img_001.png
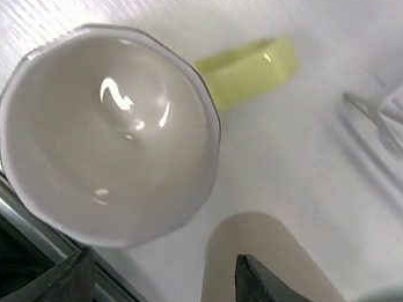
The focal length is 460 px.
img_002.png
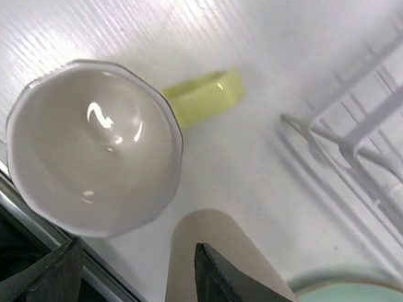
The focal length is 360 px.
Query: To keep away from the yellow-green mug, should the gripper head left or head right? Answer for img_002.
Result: Right.
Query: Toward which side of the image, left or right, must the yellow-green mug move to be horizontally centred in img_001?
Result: Right.
